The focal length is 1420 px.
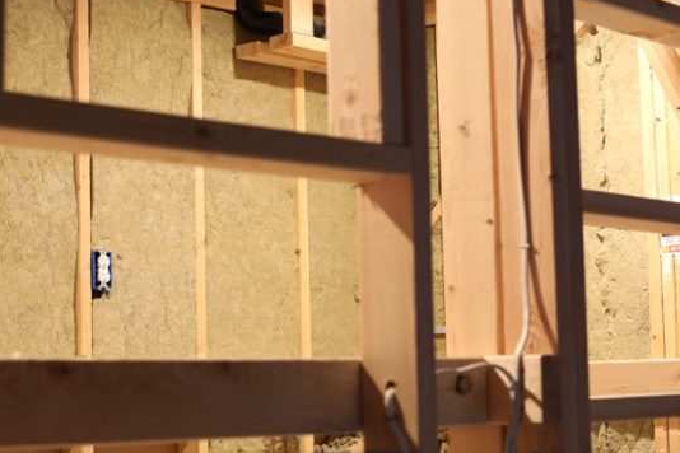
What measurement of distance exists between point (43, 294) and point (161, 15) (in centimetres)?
133

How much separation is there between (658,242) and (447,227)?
419 centimetres

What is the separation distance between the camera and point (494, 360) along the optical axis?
202 centimetres

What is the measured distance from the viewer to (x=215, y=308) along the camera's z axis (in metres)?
6.24

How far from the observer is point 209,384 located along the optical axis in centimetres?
160

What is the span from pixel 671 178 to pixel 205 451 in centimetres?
229

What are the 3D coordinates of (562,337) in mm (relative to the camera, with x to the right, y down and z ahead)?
(316, 158, 2044)

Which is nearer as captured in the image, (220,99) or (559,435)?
(559,435)

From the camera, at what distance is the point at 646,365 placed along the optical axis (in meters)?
2.72

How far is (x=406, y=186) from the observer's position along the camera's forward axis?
182 cm

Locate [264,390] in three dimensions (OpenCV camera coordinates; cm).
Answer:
(-9, 19, 167)

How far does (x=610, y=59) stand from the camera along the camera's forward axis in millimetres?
6381

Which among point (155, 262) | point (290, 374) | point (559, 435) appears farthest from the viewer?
point (155, 262)

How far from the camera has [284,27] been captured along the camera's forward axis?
618cm

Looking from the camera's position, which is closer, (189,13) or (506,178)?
(506,178)

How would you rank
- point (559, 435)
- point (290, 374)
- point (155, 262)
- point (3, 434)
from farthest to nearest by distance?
point (155, 262), point (559, 435), point (290, 374), point (3, 434)

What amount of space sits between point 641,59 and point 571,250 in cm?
434

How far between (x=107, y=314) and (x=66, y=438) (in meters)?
4.43

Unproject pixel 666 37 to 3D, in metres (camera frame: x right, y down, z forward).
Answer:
(0.58, -0.34, 2.54)

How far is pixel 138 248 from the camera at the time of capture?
19.4 ft

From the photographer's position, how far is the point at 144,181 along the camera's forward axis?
5.93 meters

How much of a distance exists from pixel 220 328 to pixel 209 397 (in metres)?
4.70

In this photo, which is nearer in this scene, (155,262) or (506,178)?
(506,178)
